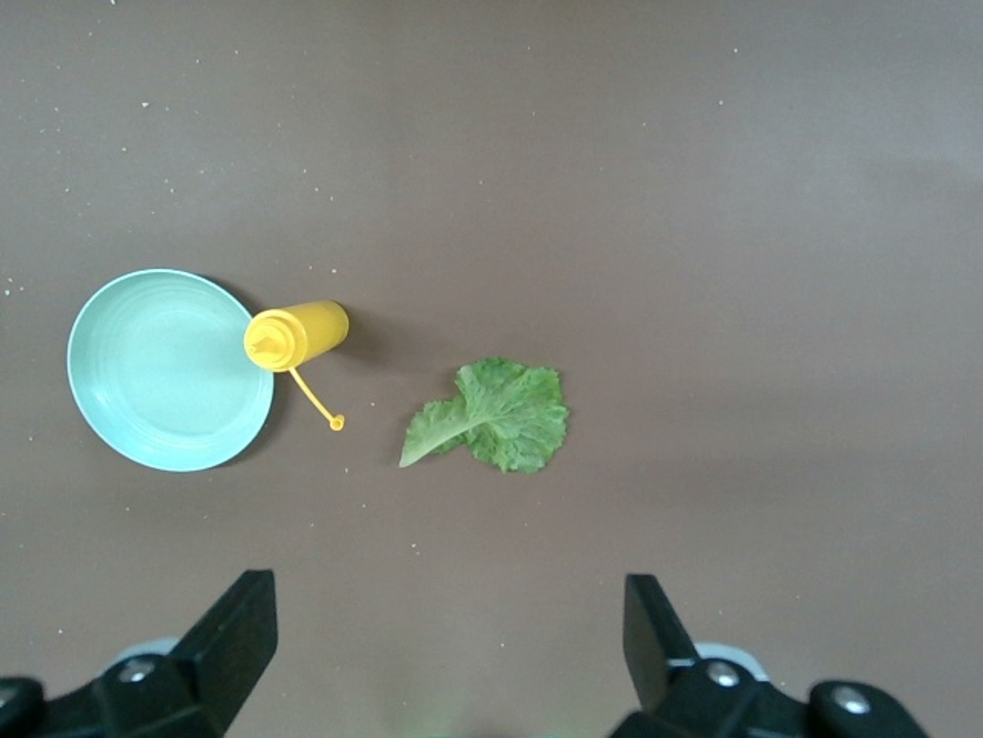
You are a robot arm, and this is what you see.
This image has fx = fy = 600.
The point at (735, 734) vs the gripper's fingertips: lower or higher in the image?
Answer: The point at (735, 734) is lower in the image.
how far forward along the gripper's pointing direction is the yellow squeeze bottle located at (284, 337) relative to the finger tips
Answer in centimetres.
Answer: 28.0 cm in the pointing direction.
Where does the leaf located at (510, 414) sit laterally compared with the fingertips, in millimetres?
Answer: Should be 29 mm to the right.
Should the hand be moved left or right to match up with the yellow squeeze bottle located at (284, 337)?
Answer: Should be left.
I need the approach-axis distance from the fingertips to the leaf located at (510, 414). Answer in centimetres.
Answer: Close to 41.8 cm.
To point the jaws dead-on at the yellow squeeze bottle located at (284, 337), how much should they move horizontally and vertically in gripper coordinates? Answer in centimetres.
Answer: The gripper should go 14.1 cm to the left and 5.3 cm up.
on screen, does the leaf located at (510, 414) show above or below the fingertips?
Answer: The leaf located at (510, 414) appears above the fingertips in the shot.
